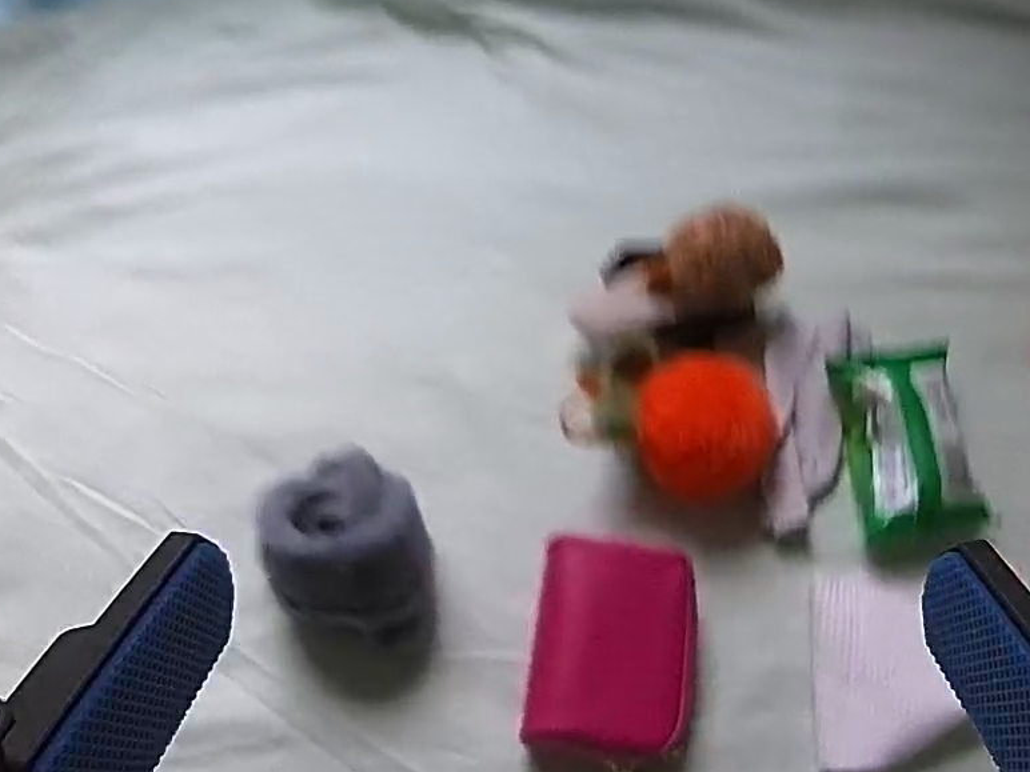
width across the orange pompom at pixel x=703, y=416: 3 inches
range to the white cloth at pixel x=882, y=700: 13 inches
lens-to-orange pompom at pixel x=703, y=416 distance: 15 inches
